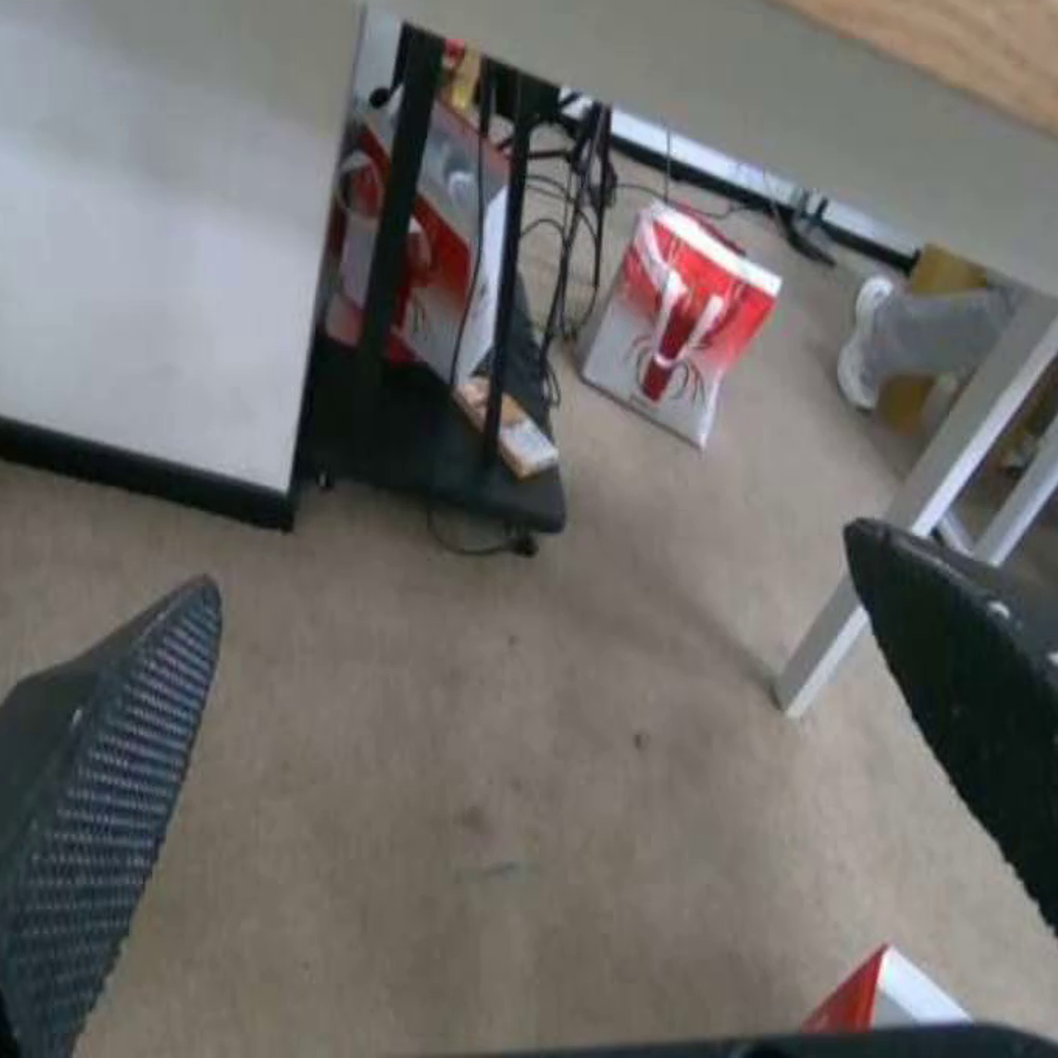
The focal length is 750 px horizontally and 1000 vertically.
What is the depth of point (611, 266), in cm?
204.2
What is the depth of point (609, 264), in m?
2.042
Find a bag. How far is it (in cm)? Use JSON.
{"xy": [684, 306], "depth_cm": 143.1}
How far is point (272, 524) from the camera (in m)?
1.012
